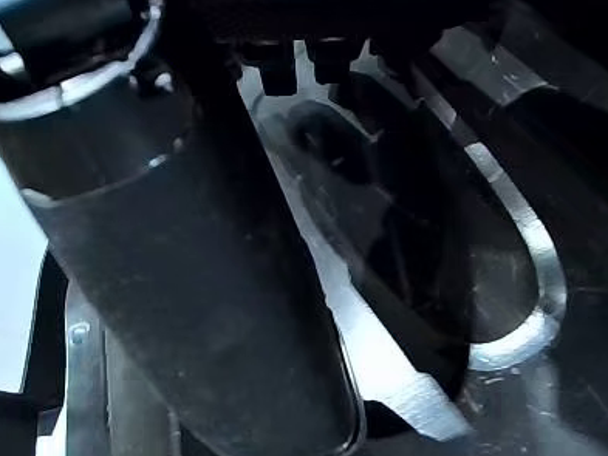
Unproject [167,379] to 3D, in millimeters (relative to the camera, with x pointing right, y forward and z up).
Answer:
(-22, 76, -25)

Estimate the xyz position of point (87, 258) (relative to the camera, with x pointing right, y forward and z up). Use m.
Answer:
(-0.030, 0.063, -0.004)

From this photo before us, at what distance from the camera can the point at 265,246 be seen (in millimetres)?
71

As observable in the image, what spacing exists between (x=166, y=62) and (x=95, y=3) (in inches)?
0.41

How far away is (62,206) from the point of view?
5.9cm

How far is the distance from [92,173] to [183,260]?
17 millimetres

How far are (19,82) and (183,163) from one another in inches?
0.88

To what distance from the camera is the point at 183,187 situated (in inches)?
2.39

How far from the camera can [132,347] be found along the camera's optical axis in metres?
0.073

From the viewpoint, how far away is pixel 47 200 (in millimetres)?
59

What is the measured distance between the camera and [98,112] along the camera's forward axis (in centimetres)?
5.4

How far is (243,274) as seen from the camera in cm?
7.0

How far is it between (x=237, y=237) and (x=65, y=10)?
0.036 metres

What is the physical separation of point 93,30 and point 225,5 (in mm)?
18

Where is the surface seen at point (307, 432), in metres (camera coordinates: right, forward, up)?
(0.000, 0.084, -0.036)

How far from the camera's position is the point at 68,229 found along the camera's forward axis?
0.199 ft

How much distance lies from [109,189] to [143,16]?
0.071ft

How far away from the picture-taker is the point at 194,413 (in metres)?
0.081
